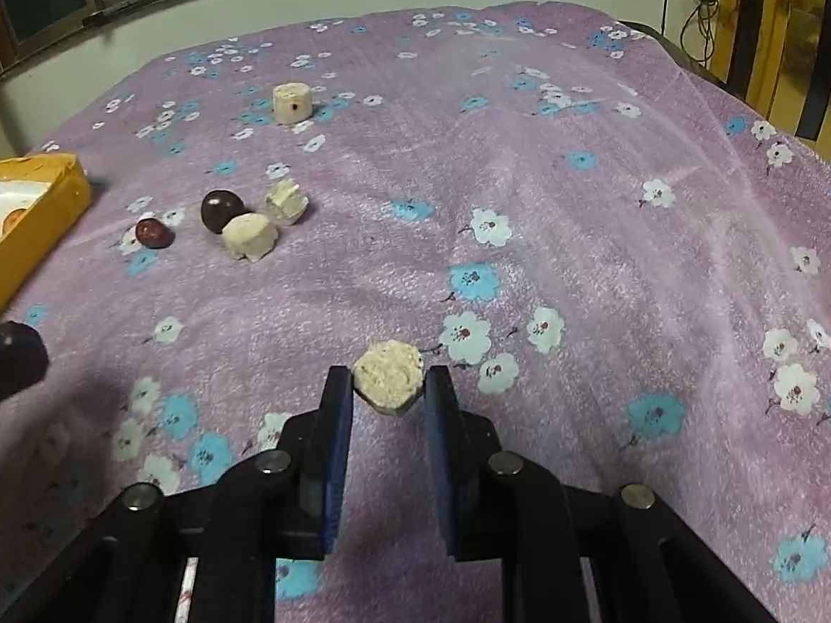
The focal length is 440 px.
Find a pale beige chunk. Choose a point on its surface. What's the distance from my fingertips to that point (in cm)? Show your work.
Where the fingertips would meet: at (387, 391), depth ≈ 12.9 cm
Pale beige chunk: at (388, 375), depth ≈ 11.5 cm
Ahead = object depth - fingertip depth = 11.5 - 12.9 = -1.4 cm
Right of the fingertips ≈ 0.0 cm
Down from the fingertips ≈ -0.9 cm
Straight-line distance = √(ahead² + right² + down²) = √((-1.4)² + 0.0² + (-0.9)²) = 1.7 cm
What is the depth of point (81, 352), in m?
0.19
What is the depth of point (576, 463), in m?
0.13
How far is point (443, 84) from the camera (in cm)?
35.6
